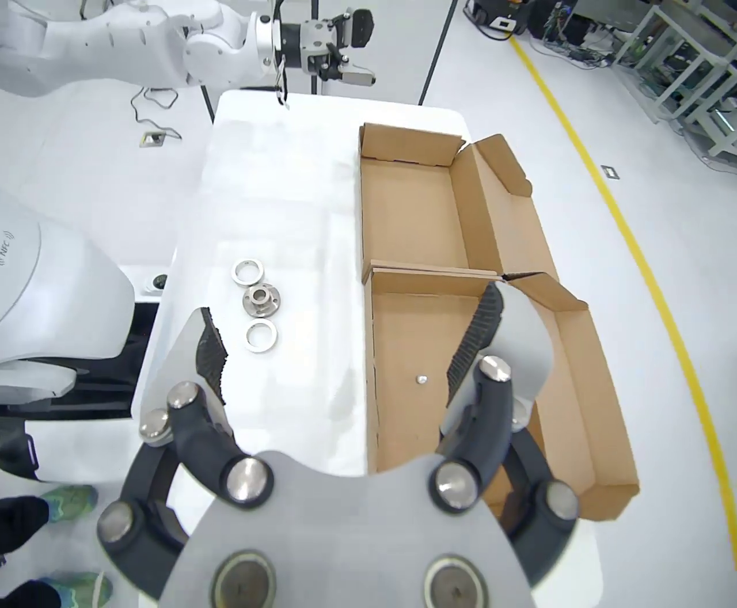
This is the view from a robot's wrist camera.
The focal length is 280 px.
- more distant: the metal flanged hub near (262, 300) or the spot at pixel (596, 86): The spot at pixel (596, 86)
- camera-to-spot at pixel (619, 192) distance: 1.796 m
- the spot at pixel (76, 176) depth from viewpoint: 1.341 m
